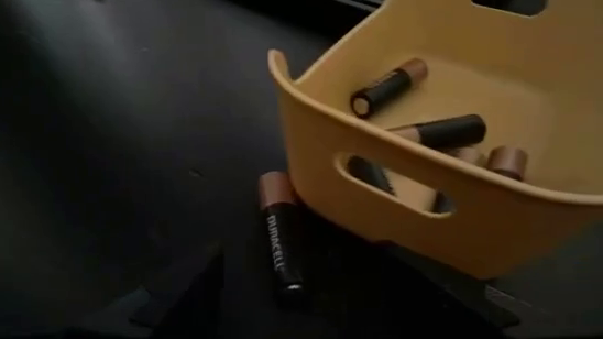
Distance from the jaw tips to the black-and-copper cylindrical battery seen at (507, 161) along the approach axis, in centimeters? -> 4.5 centimeters
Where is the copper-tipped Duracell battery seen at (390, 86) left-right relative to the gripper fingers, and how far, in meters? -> right 0.055 meters
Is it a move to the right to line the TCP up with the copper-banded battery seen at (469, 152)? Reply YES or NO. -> YES
